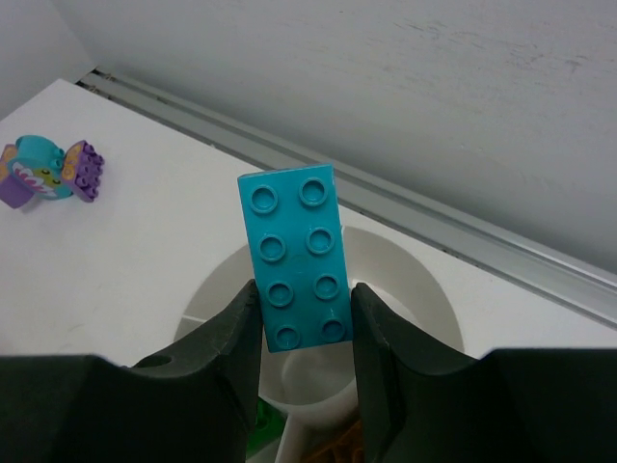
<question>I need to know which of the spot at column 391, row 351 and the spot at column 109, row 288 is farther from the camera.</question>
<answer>spot at column 109, row 288</answer>
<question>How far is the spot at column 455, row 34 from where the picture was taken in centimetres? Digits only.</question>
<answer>24.8</answer>
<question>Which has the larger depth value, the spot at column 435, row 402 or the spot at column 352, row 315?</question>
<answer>spot at column 352, row 315</answer>
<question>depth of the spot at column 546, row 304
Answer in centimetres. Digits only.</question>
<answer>27.0</answer>
